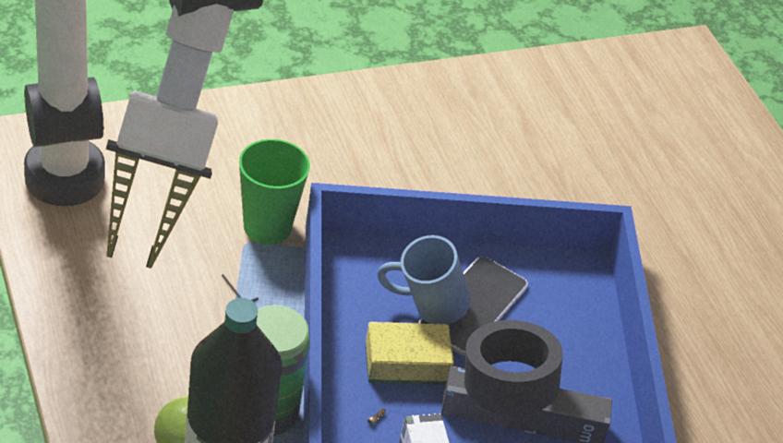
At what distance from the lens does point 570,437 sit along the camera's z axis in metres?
1.83

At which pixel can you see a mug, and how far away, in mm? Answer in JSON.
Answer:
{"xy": [431, 265], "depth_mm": 1919}

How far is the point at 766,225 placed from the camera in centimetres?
213.3

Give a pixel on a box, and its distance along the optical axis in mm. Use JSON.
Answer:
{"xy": [550, 421], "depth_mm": 1814}

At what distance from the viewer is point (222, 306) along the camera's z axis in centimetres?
190.9

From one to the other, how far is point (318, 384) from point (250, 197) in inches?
11.30

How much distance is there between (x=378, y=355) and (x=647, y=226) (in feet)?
1.52

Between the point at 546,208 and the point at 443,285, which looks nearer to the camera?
the point at 443,285

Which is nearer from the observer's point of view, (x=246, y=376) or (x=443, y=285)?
(x=246, y=376)

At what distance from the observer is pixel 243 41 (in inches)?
131.14

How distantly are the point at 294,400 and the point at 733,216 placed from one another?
706 mm

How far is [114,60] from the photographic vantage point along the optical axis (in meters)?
3.24

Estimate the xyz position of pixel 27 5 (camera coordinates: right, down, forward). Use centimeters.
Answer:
(-74.8, -44.4, 332.2)

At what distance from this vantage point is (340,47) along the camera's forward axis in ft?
11.02

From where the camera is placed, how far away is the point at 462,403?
181.7cm

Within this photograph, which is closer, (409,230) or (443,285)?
(443,285)

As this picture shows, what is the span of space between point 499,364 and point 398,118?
1.427ft

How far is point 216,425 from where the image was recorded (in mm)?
1554

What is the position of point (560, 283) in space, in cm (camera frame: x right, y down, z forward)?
(21.0, 7.7, 200.5)
